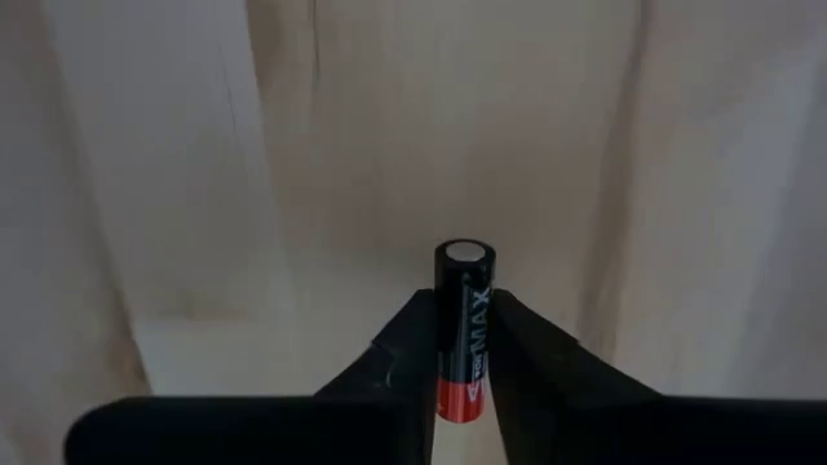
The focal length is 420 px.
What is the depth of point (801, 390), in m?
0.142
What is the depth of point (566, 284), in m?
0.121
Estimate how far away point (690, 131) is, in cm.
10.7
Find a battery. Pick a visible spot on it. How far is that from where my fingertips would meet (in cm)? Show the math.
Where the fingertips would meet: at (457, 307), depth ≈ 10.9 cm
Battery: at (464, 328), depth ≈ 9.2 cm
Forward = object depth - fingertip depth = 9.2 - 10.9 = -1.7 cm
Right of the fingertips ≈ 0.0 cm
Down from the fingertips ≈ 0.2 cm
Straight-line distance = √(forward² + right² + down²) = √((-1.7)² + 0.0² + 0.2²) = 1.7 cm
